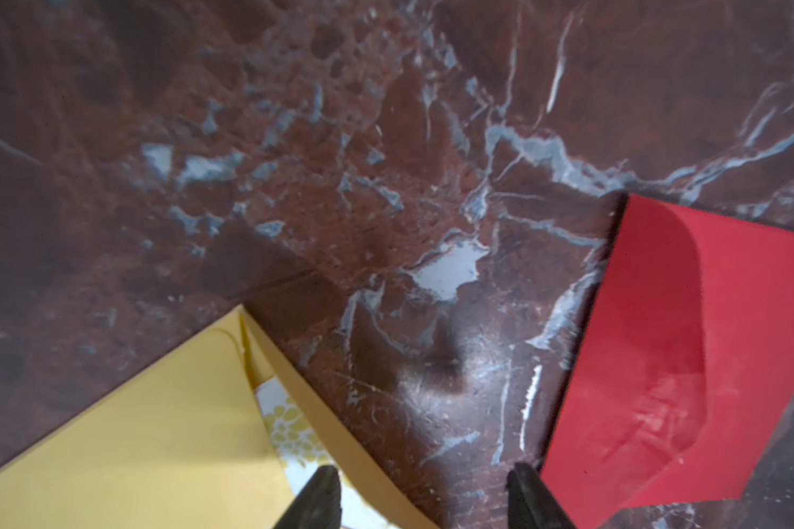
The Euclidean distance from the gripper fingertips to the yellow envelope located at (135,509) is 8cm.
